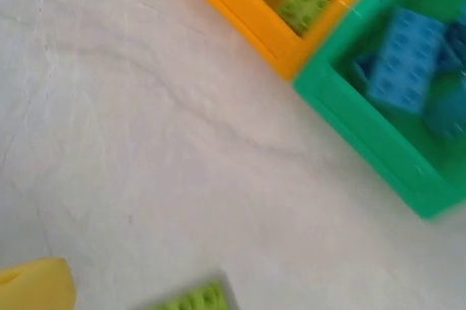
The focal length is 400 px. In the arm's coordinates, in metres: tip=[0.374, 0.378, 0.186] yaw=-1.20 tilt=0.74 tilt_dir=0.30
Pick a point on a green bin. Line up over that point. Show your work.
Green bin: at (431, 176)
Spot straight below the gripper: (254, 255)
Offset right in the image ≈ 0.101 m
Offset up in the image ≈ 0.044 m
Image right, in the arm's axes = (cos(yaw), sin(yaw)) = (cos(-1.20), sin(-1.20)) = (0.362, -0.932)
Image up, in the arm's axes = (-sin(yaw), cos(yaw)) = (0.932, 0.362)
Move = offset right · image right + offset up · image up = 0.101 · (0.362, -0.932) + 0.044 · (0.932, 0.362) = (0.078, -0.078) m
New position = tip + move = (0.374, 0.378) + (0.078, -0.078) = (0.452, 0.300) m
Distance to move = √(0.078² + (-0.078)²) = 0.110 m
Lined up to begin with (within 0.02 m)? 0.110 ≥ 0.02, so no
